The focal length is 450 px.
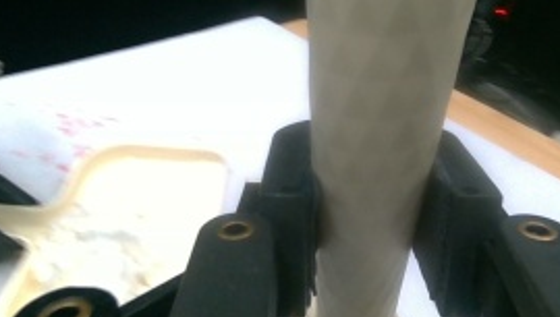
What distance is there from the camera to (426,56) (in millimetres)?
63

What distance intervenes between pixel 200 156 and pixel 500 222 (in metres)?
0.333

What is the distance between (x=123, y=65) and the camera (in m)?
0.505

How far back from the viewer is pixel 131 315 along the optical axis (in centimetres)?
6.9

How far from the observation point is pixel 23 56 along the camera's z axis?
3.365 ft

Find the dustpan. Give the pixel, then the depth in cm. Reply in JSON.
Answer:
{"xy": [125, 208], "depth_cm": 34.0}

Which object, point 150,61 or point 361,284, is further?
point 150,61

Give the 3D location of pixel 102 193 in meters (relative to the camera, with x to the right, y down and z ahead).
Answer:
(-0.131, 0.026, 0.351)

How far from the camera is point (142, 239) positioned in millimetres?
319

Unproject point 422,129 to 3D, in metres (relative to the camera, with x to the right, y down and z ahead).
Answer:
(0.023, -0.005, 0.072)

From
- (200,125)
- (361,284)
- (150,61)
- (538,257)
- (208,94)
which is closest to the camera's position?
(538,257)

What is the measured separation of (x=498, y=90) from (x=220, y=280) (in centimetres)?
205.6

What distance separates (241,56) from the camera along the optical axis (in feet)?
1.773

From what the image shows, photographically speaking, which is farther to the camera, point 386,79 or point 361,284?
point 361,284

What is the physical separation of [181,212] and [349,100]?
28.8 cm

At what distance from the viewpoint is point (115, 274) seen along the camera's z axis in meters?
0.295

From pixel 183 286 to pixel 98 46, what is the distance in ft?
3.889

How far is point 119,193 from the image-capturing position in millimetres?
352
